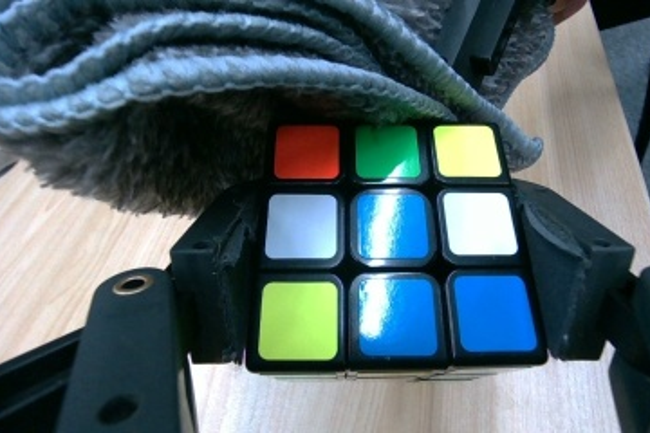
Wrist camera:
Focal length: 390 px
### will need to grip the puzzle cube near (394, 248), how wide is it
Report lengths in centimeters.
5.9 centimeters

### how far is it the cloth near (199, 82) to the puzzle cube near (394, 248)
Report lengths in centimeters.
5.2 centimeters

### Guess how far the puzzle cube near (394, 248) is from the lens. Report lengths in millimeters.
87 millimeters

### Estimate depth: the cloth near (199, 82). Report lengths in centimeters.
7.3 centimeters

